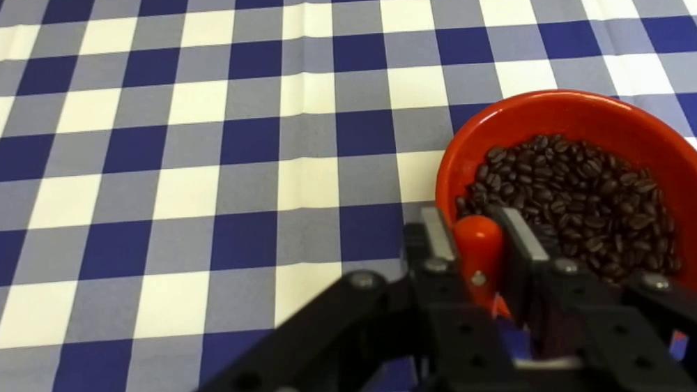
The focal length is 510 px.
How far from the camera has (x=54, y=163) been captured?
0.40 metres

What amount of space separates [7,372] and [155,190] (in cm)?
14.3

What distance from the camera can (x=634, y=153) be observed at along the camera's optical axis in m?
0.33

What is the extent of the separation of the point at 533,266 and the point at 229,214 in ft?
0.90

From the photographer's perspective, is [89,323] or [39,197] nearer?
[89,323]

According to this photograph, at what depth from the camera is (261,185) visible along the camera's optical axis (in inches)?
14.92

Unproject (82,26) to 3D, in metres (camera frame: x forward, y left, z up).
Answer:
(0.477, 0.243, 0.155)

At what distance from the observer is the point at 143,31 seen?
46.8 centimetres

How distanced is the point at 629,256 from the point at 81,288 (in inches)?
13.90

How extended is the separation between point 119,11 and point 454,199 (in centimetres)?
36.7

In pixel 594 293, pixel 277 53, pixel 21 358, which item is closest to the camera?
pixel 594 293

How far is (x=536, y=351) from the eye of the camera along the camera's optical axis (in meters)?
0.13

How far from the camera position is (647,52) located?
41.2 centimetres

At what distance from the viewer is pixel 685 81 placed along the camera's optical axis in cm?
39.4

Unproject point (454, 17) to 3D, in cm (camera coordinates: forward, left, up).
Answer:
(44.8, -9.4, 15.9)

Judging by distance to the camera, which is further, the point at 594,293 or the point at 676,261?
the point at 676,261

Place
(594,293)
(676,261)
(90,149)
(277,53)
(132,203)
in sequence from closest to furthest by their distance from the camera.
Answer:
1. (594,293)
2. (676,261)
3. (132,203)
4. (90,149)
5. (277,53)

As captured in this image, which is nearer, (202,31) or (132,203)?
(132,203)

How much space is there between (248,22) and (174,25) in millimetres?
68

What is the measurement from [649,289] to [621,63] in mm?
355

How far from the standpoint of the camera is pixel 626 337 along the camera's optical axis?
0.09m

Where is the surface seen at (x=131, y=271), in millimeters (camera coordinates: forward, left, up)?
(354, 146, -51)

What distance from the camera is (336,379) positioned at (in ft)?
0.33
